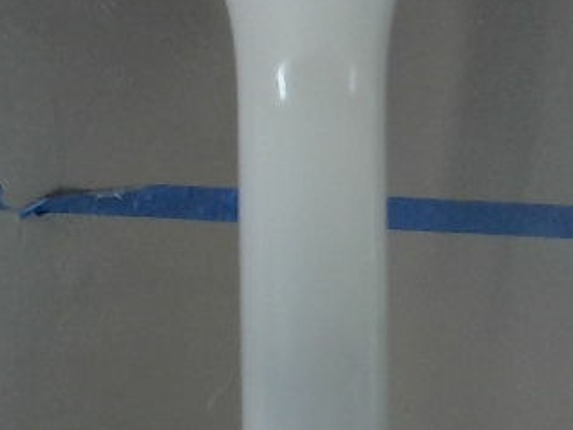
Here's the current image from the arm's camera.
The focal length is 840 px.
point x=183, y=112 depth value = 9 in
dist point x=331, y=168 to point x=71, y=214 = 4 in
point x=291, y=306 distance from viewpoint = 5 in
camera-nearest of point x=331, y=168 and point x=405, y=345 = point x=331, y=168
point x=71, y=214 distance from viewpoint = 9 in
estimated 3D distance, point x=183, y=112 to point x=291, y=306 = 4 in
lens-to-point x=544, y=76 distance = 9 in
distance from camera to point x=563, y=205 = 9 in
